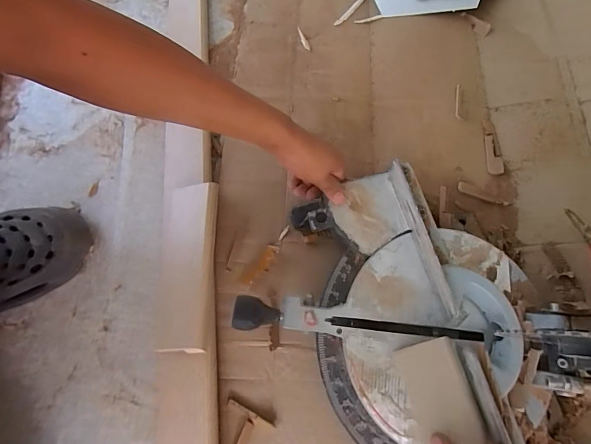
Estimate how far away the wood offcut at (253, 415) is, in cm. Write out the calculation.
Opposite edges: (228, 400), (273, 428)
Physical size ≈ 6.7 cm
Size in the image = √((273 − 228)² + (428 − 400)²) = 53 px
Focal length ≈ 380 px
Distance = focal length × physical size ÷ size in the image = 380 × 6.7 ÷ 53 = 48.0 cm
